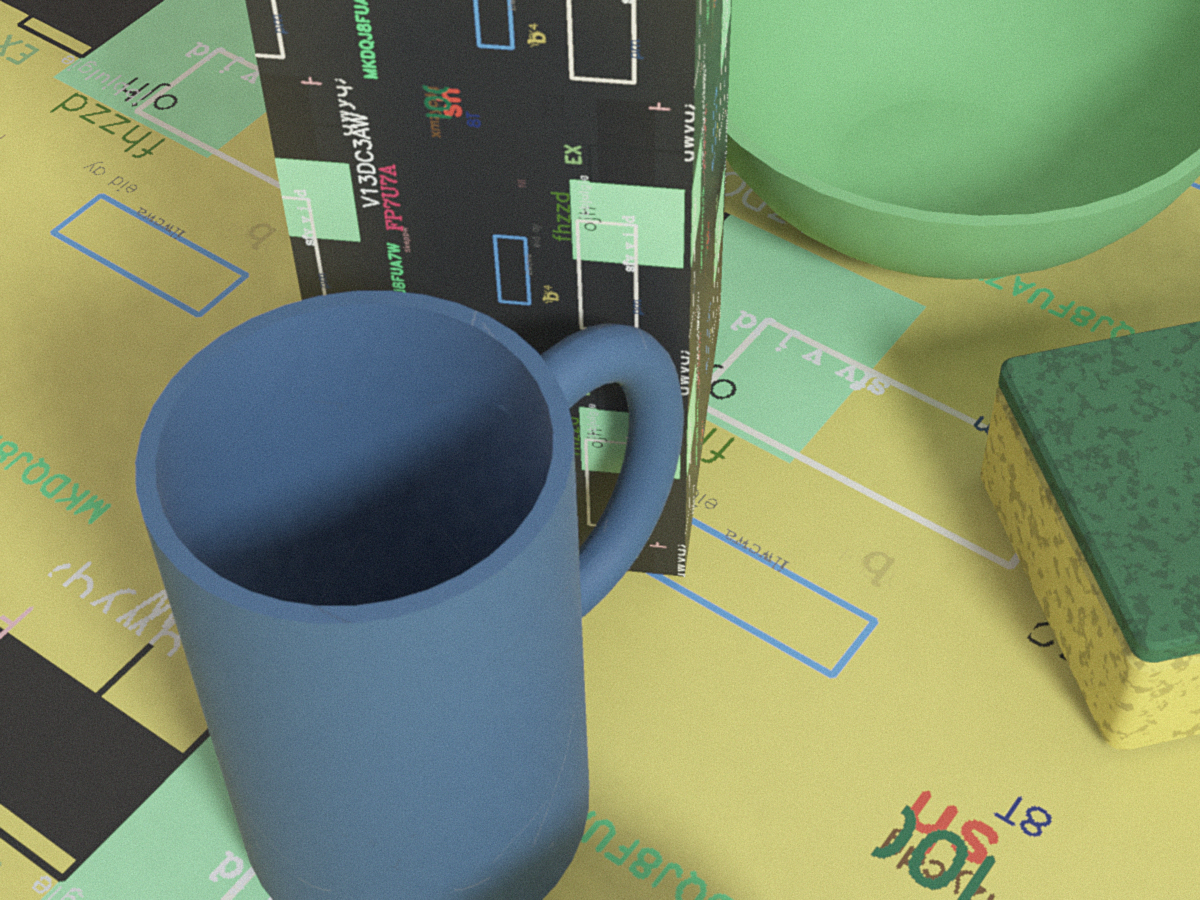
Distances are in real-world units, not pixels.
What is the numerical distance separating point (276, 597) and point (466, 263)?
2.74 inches

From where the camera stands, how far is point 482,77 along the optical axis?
0.316 meters

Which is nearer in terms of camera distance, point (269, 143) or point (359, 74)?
point (359, 74)

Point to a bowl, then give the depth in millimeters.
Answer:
(965, 125), 491 millimeters

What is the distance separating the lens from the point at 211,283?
0.466 m

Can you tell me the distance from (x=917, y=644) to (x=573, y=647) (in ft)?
0.323

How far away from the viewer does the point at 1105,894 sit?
1.183 ft

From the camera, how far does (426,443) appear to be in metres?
0.344

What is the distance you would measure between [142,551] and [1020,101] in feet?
0.785

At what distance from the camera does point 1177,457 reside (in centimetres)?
38.0

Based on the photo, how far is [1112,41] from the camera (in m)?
0.486

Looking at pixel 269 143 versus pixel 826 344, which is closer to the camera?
pixel 826 344

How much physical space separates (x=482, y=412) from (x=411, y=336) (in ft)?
0.059

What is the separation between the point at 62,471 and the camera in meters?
0.430

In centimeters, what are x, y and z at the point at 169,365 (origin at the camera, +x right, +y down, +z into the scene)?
(-9.6, -1.9, 45.0)

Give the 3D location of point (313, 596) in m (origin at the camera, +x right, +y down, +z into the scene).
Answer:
(-0.053, 0.027, 0.369)

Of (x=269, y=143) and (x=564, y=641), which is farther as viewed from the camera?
(x=269, y=143)

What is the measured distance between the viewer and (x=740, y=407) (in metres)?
0.438
